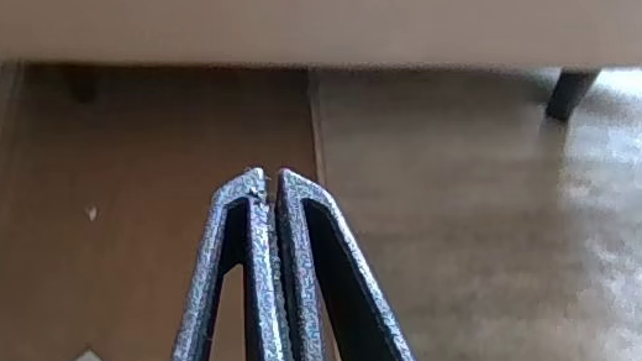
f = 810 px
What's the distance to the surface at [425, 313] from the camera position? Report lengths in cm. About 91 cm from the camera.
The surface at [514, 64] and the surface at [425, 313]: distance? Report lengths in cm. ~31 cm
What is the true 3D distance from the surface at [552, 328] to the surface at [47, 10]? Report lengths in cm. It comes to 65 cm.
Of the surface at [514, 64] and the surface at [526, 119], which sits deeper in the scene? The surface at [526, 119] is further.
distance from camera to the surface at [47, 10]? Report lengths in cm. 86 cm or so.
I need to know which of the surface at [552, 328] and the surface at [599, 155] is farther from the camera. It would be the surface at [599, 155].
